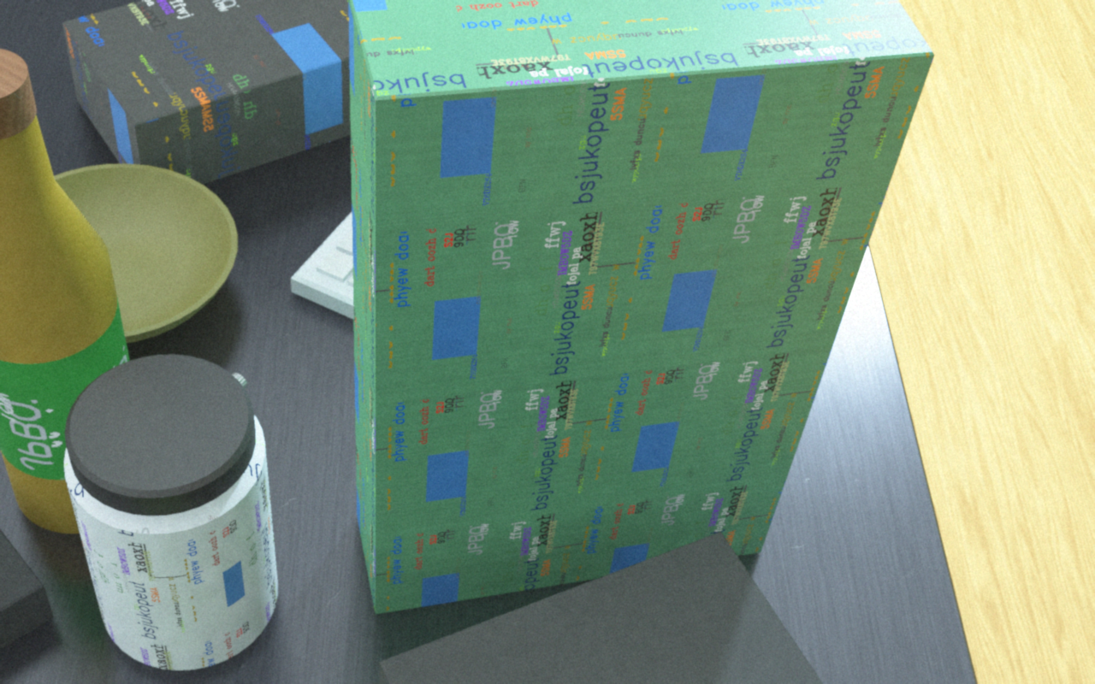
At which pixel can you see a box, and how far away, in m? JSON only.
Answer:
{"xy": [213, 80], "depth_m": 0.778}

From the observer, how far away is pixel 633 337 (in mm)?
531

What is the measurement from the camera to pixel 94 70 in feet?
2.555

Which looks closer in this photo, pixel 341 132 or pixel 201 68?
pixel 201 68

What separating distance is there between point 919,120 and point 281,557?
1814 millimetres

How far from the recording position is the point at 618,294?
1.677ft

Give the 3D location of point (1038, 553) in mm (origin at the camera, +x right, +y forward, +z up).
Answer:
(584, 1719, -252)

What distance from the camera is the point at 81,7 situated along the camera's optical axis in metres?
0.902

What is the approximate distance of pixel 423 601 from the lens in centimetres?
63.1

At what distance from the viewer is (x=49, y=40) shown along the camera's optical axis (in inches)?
34.55

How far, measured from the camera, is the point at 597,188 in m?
0.470

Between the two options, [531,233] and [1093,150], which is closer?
[531,233]

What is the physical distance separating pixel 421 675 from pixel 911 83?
0.260 m

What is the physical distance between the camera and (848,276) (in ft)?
1.753

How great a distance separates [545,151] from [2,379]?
25.4cm

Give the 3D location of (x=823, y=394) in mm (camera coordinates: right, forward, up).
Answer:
(141, 740, -27)

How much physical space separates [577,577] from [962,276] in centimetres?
150.8
